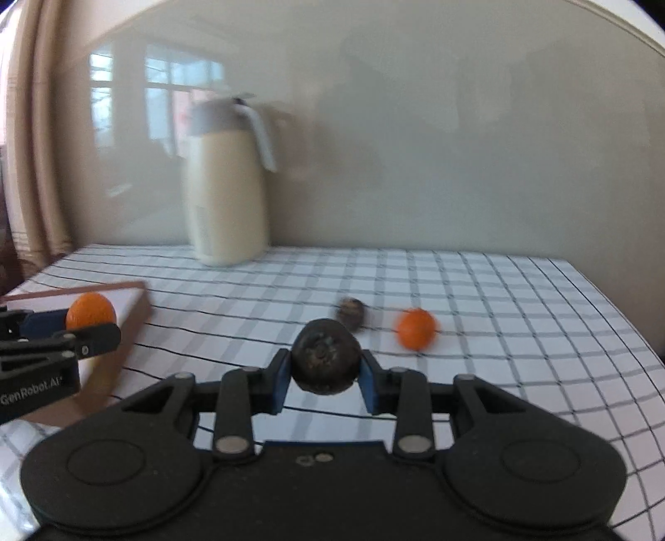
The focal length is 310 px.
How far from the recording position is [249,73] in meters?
0.453

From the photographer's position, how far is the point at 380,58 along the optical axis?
40.7 cm

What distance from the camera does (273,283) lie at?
0.438m

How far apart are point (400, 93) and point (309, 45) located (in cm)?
17.8

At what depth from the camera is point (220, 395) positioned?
3.00 inches

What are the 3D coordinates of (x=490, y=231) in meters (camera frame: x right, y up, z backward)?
(0.296, 0.090, -0.493)

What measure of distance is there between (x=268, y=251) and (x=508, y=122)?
0.484 metres

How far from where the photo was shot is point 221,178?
436 millimetres

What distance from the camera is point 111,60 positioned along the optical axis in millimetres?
463

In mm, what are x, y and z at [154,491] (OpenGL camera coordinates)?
(-29, -36, -38)

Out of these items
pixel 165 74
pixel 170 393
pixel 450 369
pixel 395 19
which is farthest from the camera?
pixel 165 74

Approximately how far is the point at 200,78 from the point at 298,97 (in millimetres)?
209

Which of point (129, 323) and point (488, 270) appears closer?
point (129, 323)

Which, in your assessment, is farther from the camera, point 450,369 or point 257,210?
point 257,210

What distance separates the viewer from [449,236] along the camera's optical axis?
515 millimetres

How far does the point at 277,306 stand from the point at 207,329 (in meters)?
0.092

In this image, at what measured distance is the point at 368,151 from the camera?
1.579 feet

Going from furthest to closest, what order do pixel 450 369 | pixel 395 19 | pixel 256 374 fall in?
1. pixel 395 19
2. pixel 450 369
3. pixel 256 374

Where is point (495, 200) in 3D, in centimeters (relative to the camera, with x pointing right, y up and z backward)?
(29.7, 14.2, -46.8)

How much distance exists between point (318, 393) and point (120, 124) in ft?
2.441

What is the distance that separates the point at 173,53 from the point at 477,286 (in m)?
0.713

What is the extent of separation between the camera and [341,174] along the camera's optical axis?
507 mm

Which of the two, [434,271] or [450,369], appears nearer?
[450,369]
